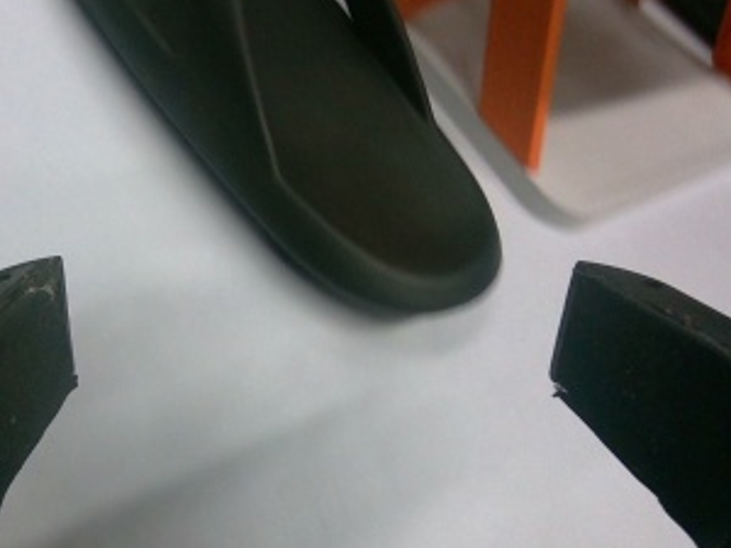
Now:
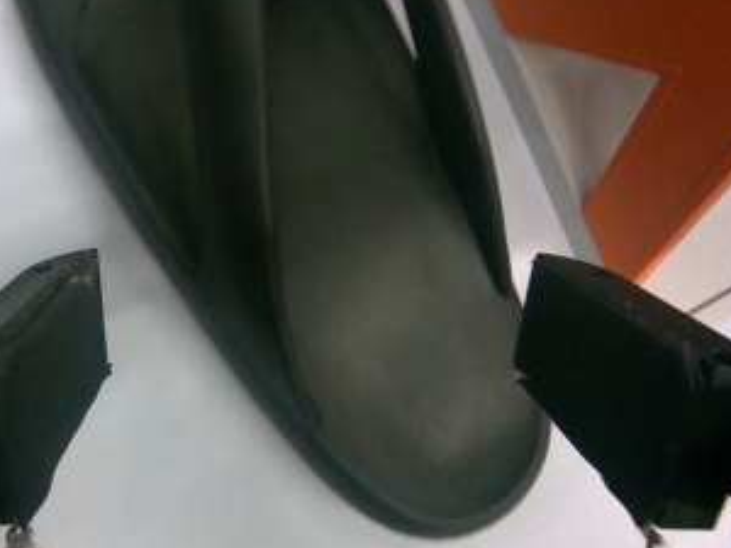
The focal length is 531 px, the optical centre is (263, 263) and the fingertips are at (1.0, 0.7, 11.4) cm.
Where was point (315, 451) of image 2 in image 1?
[294, 214]
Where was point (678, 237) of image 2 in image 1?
[543, 94]
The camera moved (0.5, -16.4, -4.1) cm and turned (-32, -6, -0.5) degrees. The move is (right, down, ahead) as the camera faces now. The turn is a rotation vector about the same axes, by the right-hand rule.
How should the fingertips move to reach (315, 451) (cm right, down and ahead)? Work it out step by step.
In image 1: (294, 214)
Lens distortion: small
Without the rotation = (294, 214) rotated by (32, 6, 0.5) degrees = (369, -144)
Disparity in y = -144 - 451 = -595 px
Pixels from centre = -144 - 263 = -407 px
Depth = (focal length * move down - pixels from centre * move ahead) / disparity = (531 * (-16.4) - (-407) * (-4.1)) / (-595) = (-8708.4 - 1668.7) / (-595) = -10377.1 / (-595) = 17.4 cm
Right of the camera = (x - centre x) * depth / focal length = (315 - 263) * 17.4 / 531 = 1.7 cm
Down from the camera = (y - centre y) * depth / focal length = (451 - 263) * 17.4 / 531 = 6.2 cm
From the fingertips = (right, down, depth) - fingertips = (1.7, 6.2, 17.4) - (1.0, 0.7, 11.4) = (0.7, 5.5, 6.0) cm
If I closed now, would that point be between the fingertips? no
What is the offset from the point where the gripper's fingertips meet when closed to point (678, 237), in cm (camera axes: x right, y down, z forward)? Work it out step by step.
In image 1: (543, 94)
Lens distortion: small
Without the rotation = (543, 94) rotated by (32, 6, 0.5) degrees = (791, -401)
Disparity in y = -401 - 237 = -638 px
Pixels from centre = -401 - 263 = -664 px
Depth = (focal length * move down - pixels from centre * move ahead) / disparity = (531 * (-16.4) - (-664) * (-4.1)) / (-638) = (-8708.4 - 2722.4) / (-638) = -11430.8 / (-638) = 17.9 cm
Right of the camera ≈ 14.2 cm
Down from the camera ≈ -0.9 cm
From the fingertips = (right, down, depth) - fingertips = (14.2, -0.9, 17.9) - (1.0, 0.7, 11.4) = (13.2, -1.6, 6.5) cm
If I closed now, would that point be between the fingertips? no
